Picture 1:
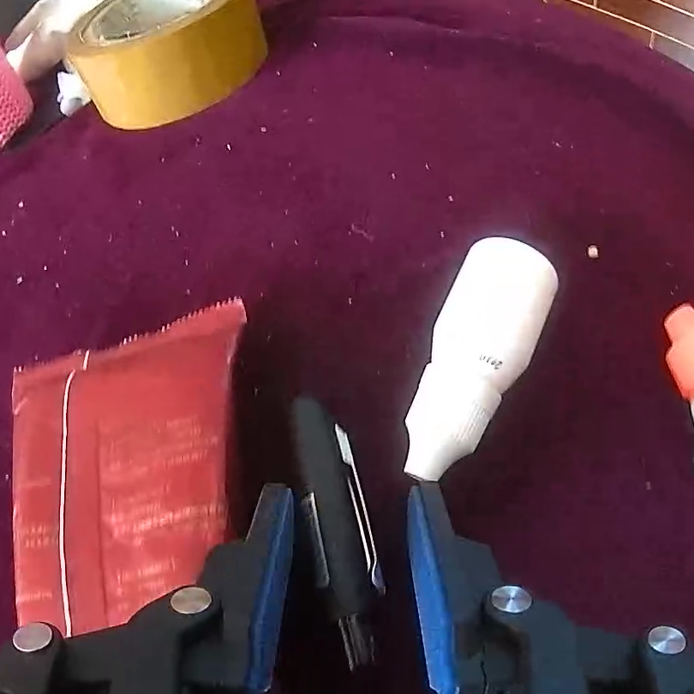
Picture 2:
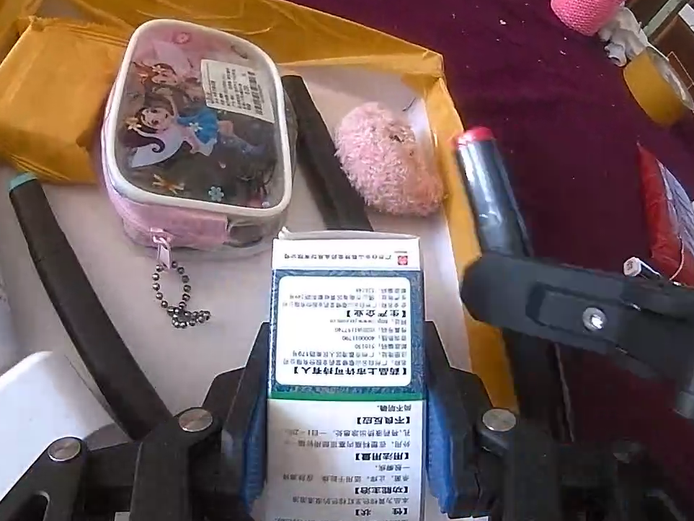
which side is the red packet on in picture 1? left
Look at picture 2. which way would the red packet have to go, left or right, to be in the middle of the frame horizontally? left
